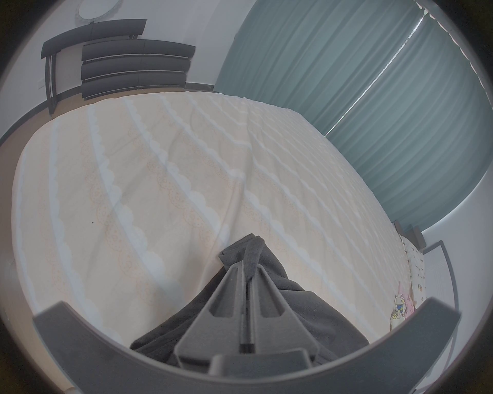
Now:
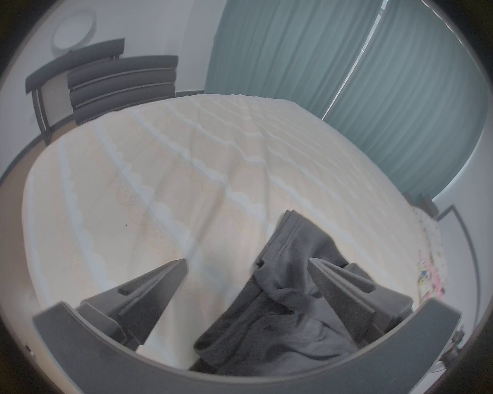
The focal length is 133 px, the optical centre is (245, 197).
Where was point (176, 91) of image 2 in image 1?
[187, 81]
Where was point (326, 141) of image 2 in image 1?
[322, 159]
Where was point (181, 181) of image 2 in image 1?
[150, 186]
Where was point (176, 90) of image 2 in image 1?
[187, 81]
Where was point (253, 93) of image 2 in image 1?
[262, 97]
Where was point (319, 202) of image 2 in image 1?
[293, 226]
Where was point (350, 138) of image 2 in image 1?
[350, 159]
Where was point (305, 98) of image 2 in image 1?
[313, 112]
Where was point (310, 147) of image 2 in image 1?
[302, 164]
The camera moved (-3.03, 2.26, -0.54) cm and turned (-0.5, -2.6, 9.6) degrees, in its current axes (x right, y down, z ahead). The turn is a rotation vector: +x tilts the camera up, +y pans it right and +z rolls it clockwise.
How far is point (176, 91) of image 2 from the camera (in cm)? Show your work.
In image 1: (187, 81)
Lens distortion: too large to triangulate
Depth ≈ 131.4 cm
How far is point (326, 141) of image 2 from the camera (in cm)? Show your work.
In image 1: (322, 159)
Lens distortion: too large to triangulate
Depth ≈ 46.9 cm
